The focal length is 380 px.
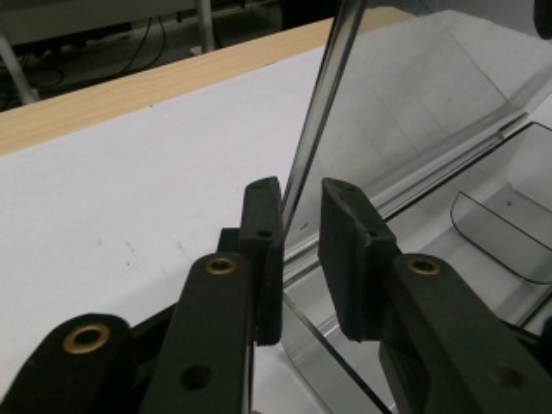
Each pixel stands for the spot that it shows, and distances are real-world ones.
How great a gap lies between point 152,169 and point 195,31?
1.908 meters

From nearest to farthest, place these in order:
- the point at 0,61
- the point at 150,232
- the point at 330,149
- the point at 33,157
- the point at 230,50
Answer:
the point at 330,149 < the point at 150,232 < the point at 33,157 < the point at 230,50 < the point at 0,61

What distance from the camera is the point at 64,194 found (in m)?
0.224

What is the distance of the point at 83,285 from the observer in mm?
181

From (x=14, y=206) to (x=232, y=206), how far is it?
0.414 feet

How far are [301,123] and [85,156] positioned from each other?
0.152 meters

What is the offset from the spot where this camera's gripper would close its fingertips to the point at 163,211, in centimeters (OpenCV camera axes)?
(-7.5, 0.0, 10.4)

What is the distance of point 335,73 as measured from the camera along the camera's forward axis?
0.076 metres

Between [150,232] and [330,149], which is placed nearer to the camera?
[330,149]

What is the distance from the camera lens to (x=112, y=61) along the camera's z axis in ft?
5.441

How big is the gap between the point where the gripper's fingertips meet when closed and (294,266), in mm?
34

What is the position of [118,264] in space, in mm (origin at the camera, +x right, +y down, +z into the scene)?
(-80, 29, 190)

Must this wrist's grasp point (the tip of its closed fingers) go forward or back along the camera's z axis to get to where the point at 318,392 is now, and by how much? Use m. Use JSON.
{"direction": "forward", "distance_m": 0.035}

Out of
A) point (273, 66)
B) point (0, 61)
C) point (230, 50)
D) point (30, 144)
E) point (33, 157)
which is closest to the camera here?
point (33, 157)

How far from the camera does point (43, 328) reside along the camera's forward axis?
0.165m

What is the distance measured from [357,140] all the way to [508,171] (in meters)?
0.181

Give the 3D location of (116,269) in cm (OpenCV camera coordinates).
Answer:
(-8.0, 3.2, 18.8)

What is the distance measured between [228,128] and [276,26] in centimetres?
195.8

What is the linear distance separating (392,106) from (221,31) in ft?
6.767

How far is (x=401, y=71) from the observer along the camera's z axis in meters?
0.091

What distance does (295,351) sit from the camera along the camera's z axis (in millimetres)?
144

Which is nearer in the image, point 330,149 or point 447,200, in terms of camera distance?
point 330,149

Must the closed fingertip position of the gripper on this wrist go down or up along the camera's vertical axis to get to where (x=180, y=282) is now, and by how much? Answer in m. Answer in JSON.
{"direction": "down", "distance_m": 0.035}

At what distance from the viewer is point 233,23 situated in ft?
6.600

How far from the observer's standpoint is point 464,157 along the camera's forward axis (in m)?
0.202

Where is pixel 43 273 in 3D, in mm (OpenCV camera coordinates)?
(-116, 33, 185)
